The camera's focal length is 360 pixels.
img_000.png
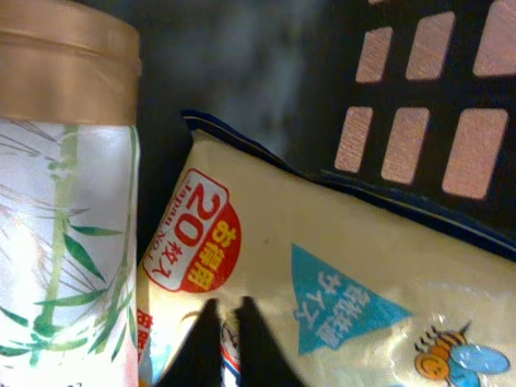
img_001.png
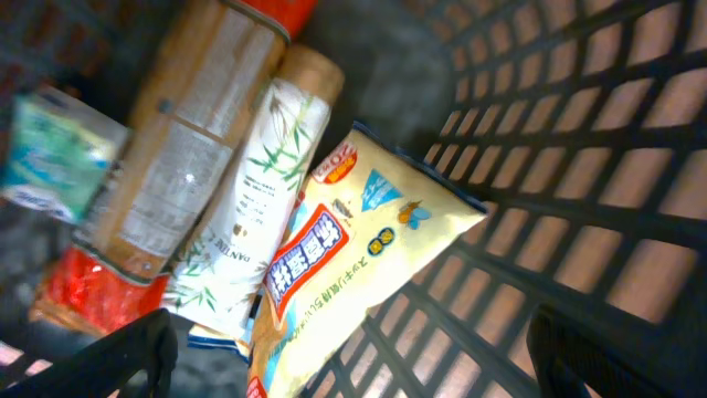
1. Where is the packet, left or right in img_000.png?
right
